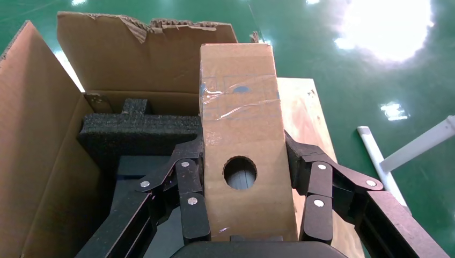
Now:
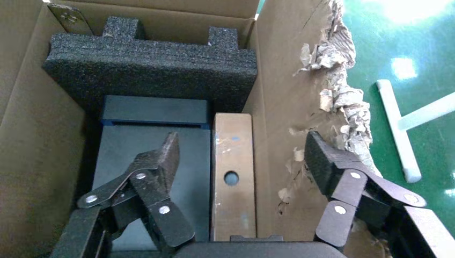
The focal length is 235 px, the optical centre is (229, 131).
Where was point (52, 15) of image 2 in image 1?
[86, 101]
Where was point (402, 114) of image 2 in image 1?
[384, 157]
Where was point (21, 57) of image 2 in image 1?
[65, 133]
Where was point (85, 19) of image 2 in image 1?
[109, 102]
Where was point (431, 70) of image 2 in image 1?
[405, 115]
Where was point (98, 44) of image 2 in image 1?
[118, 120]
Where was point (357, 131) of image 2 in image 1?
moved
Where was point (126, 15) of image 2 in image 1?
[138, 97]
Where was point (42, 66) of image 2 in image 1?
[76, 137]
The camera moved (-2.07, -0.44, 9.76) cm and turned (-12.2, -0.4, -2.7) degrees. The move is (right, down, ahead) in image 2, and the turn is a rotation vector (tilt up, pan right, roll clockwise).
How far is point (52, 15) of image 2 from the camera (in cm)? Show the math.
In image 1: (86, 101)
Lens distortion: small
Corrected for the turn = (86, 101) rotated by (12.2, 0.4, 2.7) degrees = (83, 41)
Parallax in x = 83 - 52 = 31 px
Pixels from centre = 83 - 229 = -146 px
Depth = (focal length · move right - pixels from centre · move ahead) / parallax = (235 · (-2.07) - (-146) · 9.76) / 31 = (-486.45 - (-1424.96)) / 31 = 938.51 / 31 = 30.3 cm
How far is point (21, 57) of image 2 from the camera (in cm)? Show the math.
In image 1: (65, 133)
Lens distortion: small
Corrected for the turn = (65, 133) rotated by (12.2, 0.4, 2.7) degrees = (65, 74)
Parallax in x = 65 - 21 = 44 px
Pixels from centre = 65 - 229 = -164 px
Depth = (focal length · move right - pixels from centre · move ahead) / parallax = (235 · (-2.07) - (-164) · 9.76) / 44 = (-486.45 - (-1600.64)) / 44 = 1114.19 / 44 = 25.3 cm
